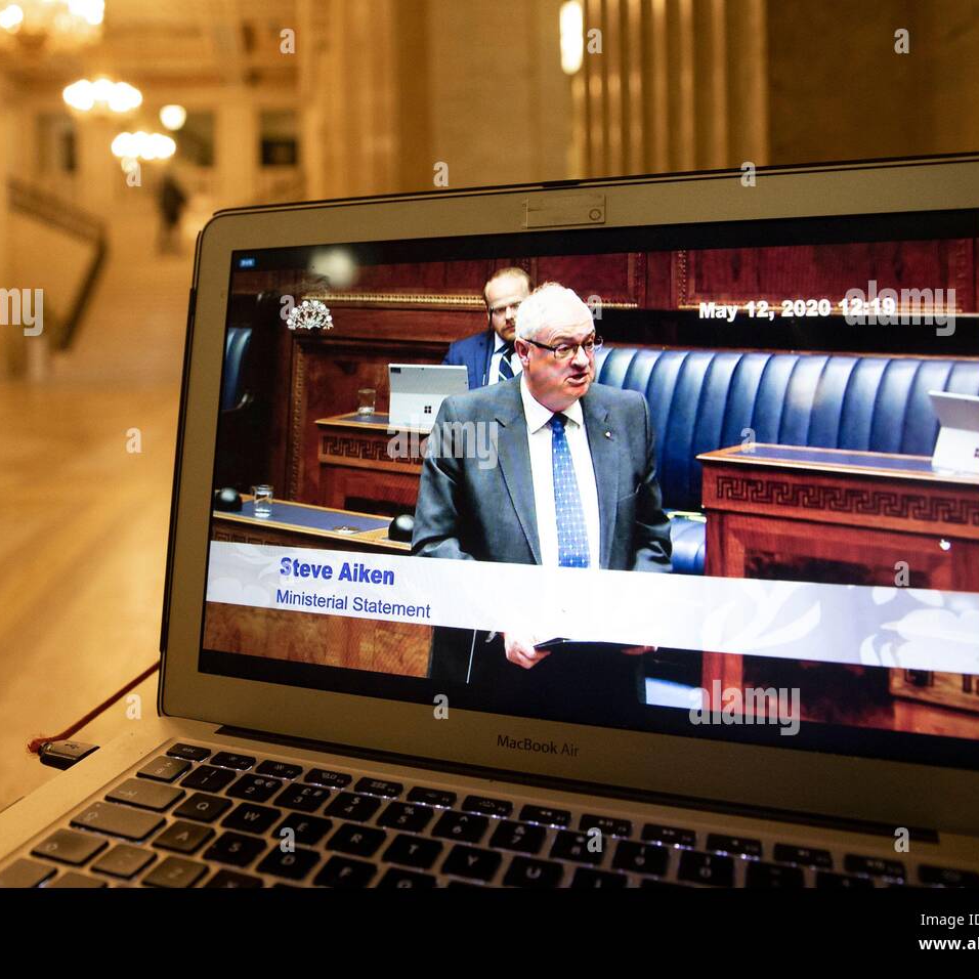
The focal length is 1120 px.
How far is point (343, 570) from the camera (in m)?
0.414
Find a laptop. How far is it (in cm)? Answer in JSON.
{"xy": [690, 615], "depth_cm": 37.0}
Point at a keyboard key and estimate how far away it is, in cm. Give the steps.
Pixel: (118, 820)
Opposite edges: (74, 816), (163, 824)
Apparent size = √((163 - 74)² + (824 - 816)²) = 89 px
Physical size ≈ 2.8 cm
Distance from the camera = focal length × physical size / apparent size = 1120 × 2.8 / 89 = 35.2 cm
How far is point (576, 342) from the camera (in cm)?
39.1
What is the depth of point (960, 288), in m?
0.349
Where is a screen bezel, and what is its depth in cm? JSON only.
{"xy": [698, 760], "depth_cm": 36.1}
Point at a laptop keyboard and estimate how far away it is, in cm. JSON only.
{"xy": [398, 837], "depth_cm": 33.3}
